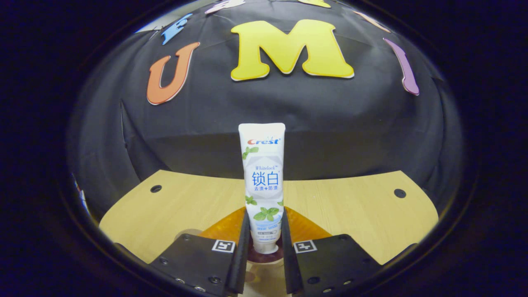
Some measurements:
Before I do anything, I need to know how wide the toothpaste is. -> Around 3.3 cm, I'd say.
